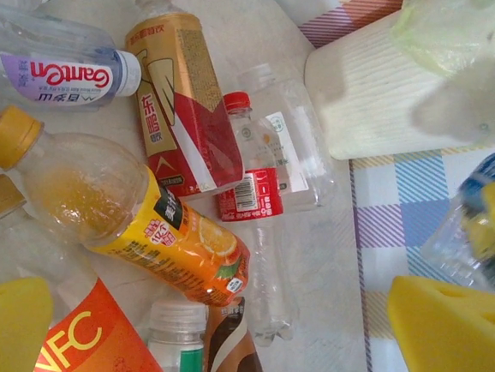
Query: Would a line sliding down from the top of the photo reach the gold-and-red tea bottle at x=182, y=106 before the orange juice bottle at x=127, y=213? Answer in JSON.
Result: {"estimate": "yes"}
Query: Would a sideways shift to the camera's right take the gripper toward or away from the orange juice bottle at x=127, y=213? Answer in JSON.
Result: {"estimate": "away from"}
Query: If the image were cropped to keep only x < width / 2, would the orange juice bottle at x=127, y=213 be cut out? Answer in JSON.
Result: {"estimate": "no"}
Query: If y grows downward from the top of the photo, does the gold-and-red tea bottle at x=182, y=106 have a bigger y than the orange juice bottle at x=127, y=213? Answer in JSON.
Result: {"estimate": "no"}
